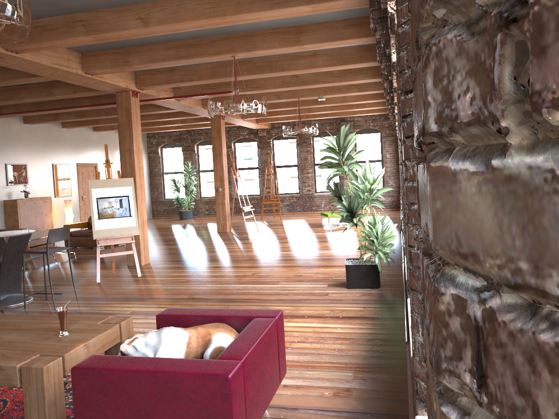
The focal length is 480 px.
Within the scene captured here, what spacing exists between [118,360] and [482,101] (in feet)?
8.64

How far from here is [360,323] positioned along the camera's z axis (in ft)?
15.6

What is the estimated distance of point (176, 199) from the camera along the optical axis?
17.5 meters

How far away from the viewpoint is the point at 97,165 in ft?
50.7

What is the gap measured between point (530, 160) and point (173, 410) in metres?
2.45

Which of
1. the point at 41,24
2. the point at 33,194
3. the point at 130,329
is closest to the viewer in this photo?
the point at 130,329

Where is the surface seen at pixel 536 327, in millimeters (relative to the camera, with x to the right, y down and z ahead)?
(120, 66, 226)

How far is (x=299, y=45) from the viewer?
6.20 m

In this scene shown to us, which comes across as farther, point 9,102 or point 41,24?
point 9,102

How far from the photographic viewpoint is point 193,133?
18.0 m

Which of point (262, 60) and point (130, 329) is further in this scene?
point (262, 60)

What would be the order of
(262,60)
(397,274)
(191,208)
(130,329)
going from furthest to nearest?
(191,208) > (262,60) > (397,274) > (130,329)

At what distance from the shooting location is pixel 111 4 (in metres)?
5.11

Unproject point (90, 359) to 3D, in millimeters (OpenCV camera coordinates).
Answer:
(-999, 909, 2554)

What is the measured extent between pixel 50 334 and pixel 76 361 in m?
0.42

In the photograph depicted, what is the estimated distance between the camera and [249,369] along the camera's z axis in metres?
2.53

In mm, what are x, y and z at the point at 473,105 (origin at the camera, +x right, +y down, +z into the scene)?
(102, -43, 254)

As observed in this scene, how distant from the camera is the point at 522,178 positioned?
0.23 meters

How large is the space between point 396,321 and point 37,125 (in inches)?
455

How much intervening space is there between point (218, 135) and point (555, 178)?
12.7 m

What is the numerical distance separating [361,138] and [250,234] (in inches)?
258

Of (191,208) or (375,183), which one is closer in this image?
(375,183)

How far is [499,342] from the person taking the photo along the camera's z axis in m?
0.25
